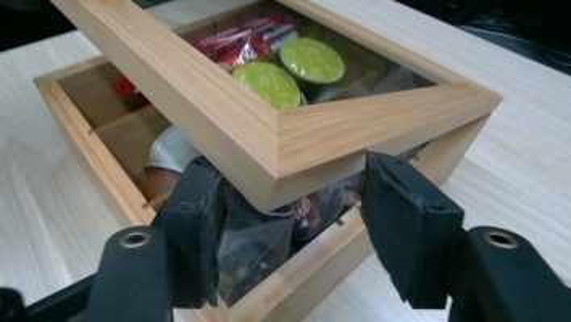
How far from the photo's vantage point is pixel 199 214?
69 millimetres

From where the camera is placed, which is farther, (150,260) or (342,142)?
(342,142)

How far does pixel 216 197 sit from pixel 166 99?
3.9 centimetres

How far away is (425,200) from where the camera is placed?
74 millimetres

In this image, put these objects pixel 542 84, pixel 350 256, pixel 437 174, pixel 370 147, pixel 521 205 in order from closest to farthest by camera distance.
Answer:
1. pixel 370 147
2. pixel 350 256
3. pixel 437 174
4. pixel 521 205
5. pixel 542 84

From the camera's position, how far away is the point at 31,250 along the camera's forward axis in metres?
0.228

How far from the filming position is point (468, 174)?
0.312 meters

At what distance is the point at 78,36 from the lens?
1.337 ft

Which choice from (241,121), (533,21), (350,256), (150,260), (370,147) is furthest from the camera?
(533,21)

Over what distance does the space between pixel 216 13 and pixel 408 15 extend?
0.344m

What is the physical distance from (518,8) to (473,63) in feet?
5.669

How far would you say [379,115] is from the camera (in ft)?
0.483

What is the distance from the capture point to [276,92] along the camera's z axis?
255mm

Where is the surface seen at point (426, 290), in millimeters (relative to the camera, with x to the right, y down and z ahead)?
(29, 27, 76)

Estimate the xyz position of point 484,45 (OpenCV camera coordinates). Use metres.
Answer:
(0.260, -0.151, 0.469)

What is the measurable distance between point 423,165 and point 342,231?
0.070m

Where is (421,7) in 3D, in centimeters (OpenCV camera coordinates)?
(63.1, -71.6, 164.8)

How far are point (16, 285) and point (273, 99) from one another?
0.207 m

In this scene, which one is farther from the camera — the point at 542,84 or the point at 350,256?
the point at 542,84

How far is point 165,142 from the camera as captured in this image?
9.05 inches

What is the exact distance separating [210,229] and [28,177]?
26.8 cm

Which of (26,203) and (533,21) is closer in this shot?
(26,203)

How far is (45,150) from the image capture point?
286 millimetres
